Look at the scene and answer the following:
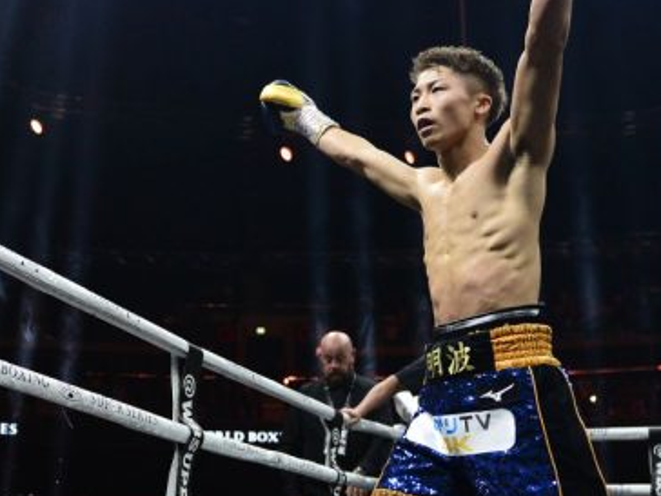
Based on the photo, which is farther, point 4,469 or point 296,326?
point 296,326

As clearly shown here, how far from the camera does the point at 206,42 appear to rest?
15.8m

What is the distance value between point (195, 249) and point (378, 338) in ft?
11.2

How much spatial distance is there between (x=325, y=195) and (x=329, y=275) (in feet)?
4.45

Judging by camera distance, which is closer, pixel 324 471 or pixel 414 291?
pixel 324 471

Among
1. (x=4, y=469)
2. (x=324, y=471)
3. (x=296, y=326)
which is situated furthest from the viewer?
(x=296, y=326)

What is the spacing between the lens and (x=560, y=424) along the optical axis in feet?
8.30

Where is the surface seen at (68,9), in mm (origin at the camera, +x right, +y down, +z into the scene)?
(-3574, -3268, 14517)

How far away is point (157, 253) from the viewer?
58.7ft

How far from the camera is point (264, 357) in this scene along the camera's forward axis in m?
18.0

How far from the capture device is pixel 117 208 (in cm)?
1775

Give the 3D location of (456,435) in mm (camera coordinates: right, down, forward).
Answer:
(287, 435, 2597)

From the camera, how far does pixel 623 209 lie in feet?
60.9

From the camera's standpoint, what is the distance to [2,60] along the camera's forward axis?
1522 centimetres

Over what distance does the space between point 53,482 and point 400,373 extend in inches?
471

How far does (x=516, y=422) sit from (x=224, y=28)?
13.5 m

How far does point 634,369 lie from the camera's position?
17263mm

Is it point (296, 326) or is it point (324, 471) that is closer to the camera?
point (324, 471)

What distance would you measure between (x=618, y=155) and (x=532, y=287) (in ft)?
52.0

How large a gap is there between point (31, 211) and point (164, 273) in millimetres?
2460

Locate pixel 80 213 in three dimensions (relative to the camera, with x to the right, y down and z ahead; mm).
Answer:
(-4057, -568, 17326)

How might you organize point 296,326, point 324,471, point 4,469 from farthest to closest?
point 296,326, point 4,469, point 324,471

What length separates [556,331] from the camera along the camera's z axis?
18.1 metres
